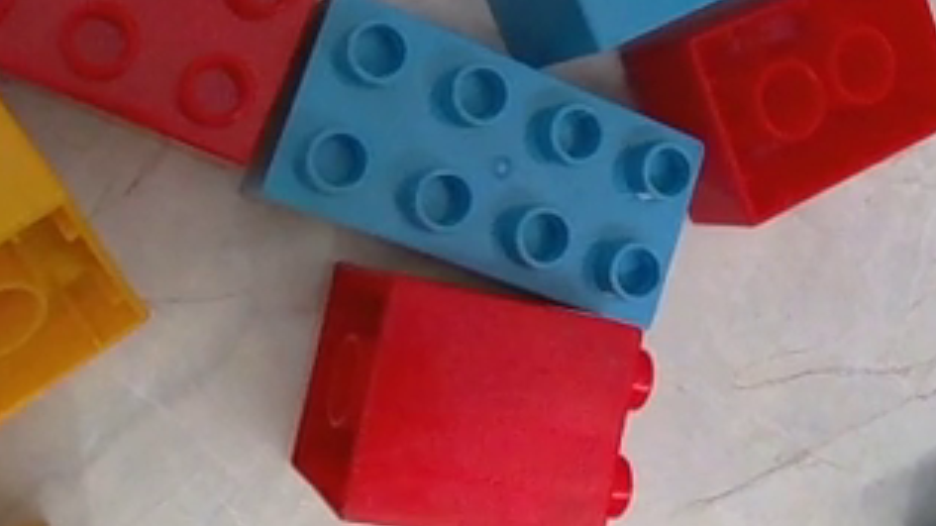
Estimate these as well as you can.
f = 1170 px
**Question:** With the gripper fingers opening to 1.4 centimeters, is the long blue brick at [482, 156] narrow enough to fit between them?
A: No
B: Yes
**Answer:** A: No

**Question:** the spot where the long blue brick at [482, 156] is: what camera-relative move (left/right, up/down, forward/back) gets the red brick at [476, 402] there?
A: 0.0 centimeters right, 3.3 centimeters up and 1.5 centimeters forward
B: 0.0 centimeters right, 3.3 centimeters down and 1.5 centimeters forward
**Answer:** A: 0.0 centimeters right, 3.3 centimeters up and 1.5 centimeters forward

